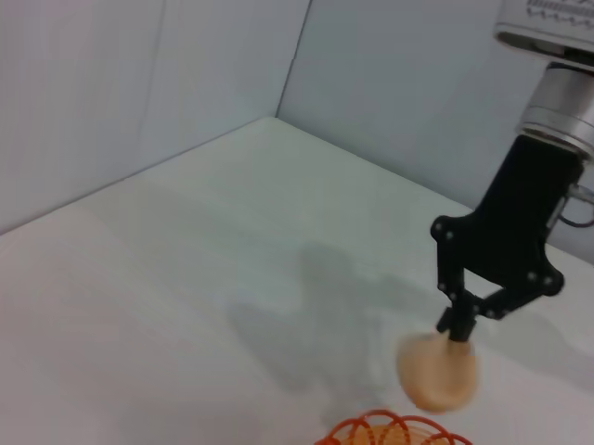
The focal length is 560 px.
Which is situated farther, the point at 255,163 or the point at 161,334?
the point at 255,163

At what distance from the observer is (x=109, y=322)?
463 millimetres

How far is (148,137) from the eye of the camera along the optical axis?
2.126ft

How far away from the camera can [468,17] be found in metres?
0.807

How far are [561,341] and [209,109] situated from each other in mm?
513

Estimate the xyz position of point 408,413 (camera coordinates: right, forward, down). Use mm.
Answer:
(99, 480, 160)

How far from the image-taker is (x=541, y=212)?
35.8 centimetres

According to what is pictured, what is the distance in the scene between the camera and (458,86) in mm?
846

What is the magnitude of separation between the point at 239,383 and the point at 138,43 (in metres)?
0.333

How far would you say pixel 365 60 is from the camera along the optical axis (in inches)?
34.90

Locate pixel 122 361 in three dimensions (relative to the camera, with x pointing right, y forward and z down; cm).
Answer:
(-12.8, 43.4, 10.4)

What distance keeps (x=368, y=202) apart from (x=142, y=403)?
48.0cm

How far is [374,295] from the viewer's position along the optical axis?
2.010 feet

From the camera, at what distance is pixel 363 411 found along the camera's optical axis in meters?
0.467

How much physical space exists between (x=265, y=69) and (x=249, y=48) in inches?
3.36

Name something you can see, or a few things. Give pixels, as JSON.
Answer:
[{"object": "pastry", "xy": [436, 372]}]

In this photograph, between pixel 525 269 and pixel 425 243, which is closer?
pixel 525 269

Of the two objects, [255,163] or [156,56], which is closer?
[156,56]
